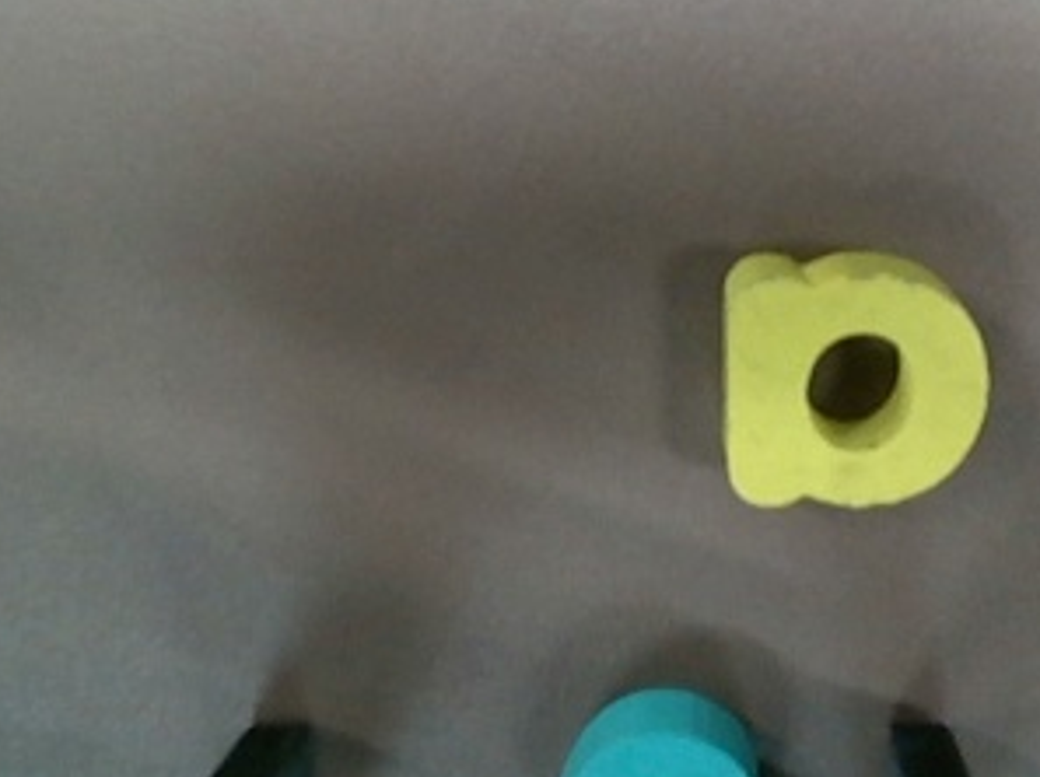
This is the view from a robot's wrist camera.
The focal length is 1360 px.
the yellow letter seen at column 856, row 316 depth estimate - 12.7 cm
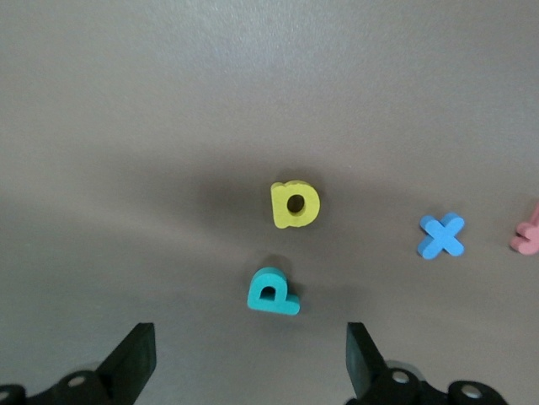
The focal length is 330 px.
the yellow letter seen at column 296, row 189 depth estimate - 16.9 cm
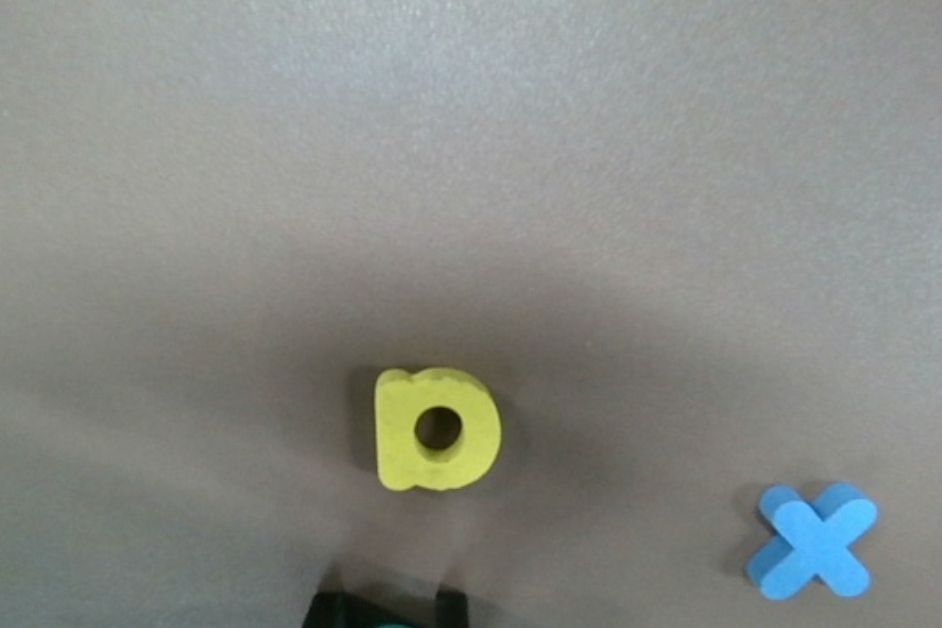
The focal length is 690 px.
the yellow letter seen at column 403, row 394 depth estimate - 13.4 cm
